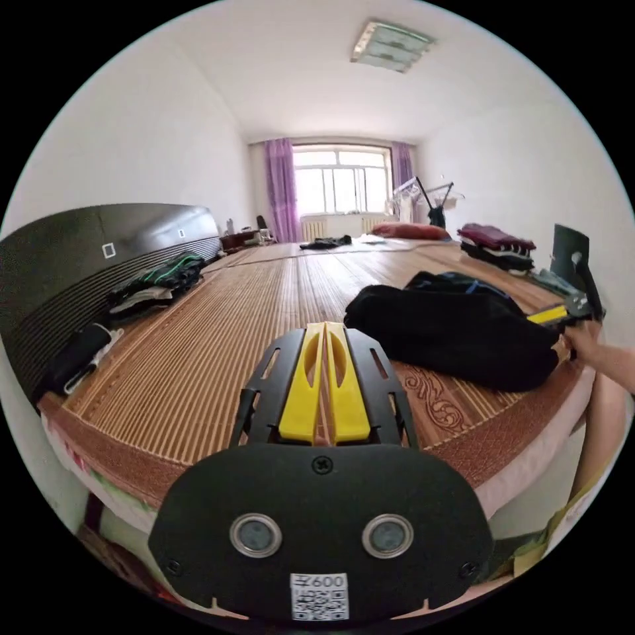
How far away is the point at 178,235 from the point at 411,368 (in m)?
1.803

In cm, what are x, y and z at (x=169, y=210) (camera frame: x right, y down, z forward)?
(-125.5, -91.9, 105.8)

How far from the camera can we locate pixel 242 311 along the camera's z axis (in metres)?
0.482

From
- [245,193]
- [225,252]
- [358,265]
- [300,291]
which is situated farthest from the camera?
[245,193]

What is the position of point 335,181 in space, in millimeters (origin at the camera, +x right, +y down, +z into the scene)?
(351, -3595, 3979)

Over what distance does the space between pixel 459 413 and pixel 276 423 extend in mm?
224

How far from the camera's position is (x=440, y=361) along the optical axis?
0.232 m

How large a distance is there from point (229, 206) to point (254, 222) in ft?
4.835

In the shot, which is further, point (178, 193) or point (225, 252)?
point (225, 252)

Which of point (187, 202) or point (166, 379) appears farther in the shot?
point (187, 202)

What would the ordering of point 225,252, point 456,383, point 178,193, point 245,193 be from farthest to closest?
1. point 245,193
2. point 225,252
3. point 178,193
4. point 456,383

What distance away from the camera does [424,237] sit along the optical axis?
1.498 meters

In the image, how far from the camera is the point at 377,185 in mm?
4064

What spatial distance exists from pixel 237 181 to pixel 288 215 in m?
1.495

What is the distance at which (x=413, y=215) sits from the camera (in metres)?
3.185

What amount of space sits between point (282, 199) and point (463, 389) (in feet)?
16.045

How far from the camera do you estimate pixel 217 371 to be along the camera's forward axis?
0.907 feet

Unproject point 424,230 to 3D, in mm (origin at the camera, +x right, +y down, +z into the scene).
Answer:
(984, -872, 1490)

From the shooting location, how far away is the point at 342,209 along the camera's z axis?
433.7 centimetres

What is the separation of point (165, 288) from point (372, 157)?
554.0 cm

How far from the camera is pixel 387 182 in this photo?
158.11 inches

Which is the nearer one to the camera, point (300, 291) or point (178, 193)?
point (300, 291)

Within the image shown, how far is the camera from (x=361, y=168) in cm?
380.6
